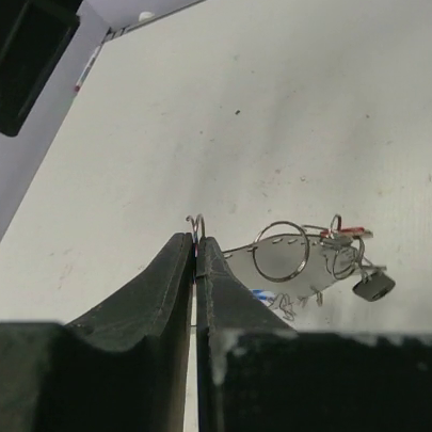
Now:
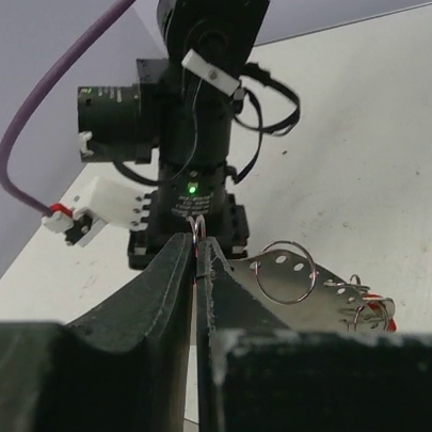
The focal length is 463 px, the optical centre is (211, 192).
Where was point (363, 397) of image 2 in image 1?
on the gripper
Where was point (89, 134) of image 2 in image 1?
moved
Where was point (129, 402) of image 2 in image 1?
on the gripper
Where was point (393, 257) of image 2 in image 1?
[350, 206]
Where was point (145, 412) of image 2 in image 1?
on the gripper
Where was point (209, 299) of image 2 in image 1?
on the gripper
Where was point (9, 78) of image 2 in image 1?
out of view
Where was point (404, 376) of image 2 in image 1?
on the gripper
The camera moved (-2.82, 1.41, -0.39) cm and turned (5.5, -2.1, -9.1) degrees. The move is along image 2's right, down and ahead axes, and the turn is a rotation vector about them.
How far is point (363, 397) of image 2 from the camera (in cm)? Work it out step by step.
In image 1: it moves with the camera, so can't triangulate
Estimated depth ≈ 3.1 cm
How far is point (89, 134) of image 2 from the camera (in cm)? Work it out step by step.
In image 1: it moved, so can't triangulate
Estimated depth ≈ 32.2 cm
